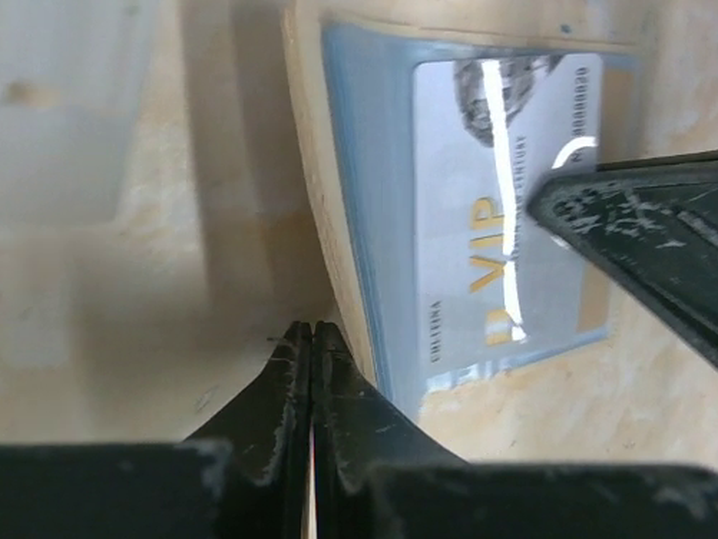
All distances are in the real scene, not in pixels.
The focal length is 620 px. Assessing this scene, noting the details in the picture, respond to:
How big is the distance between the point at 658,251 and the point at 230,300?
0.11 metres

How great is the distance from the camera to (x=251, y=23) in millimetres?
126

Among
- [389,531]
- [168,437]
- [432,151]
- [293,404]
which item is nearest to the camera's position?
[389,531]

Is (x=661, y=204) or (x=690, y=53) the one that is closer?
(x=661, y=204)

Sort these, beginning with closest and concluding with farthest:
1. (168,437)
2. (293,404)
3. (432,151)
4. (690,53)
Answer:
(293,404)
(168,437)
(432,151)
(690,53)

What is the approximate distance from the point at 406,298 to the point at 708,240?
7.6 centimetres

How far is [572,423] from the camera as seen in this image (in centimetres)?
23.9

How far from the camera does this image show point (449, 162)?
6.35 inches

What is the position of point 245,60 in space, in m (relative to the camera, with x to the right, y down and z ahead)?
(-0.024, -0.043, 0.127)

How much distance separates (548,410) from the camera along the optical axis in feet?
0.74

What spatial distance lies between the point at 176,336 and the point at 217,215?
0.089ft

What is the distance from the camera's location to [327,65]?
0.14 metres

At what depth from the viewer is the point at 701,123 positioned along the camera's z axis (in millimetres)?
248

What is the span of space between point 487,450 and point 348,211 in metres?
0.11

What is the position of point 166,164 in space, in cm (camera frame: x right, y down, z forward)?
(-3.9, -2.1, 12.1)

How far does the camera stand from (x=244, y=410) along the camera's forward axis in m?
0.09

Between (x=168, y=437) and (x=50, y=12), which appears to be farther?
(x=168, y=437)

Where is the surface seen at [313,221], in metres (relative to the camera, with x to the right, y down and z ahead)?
(-0.011, -0.011, 0.146)

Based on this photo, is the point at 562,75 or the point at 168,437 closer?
the point at 168,437

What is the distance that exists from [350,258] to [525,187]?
60mm

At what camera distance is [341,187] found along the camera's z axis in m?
0.14

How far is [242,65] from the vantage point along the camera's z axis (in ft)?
0.41
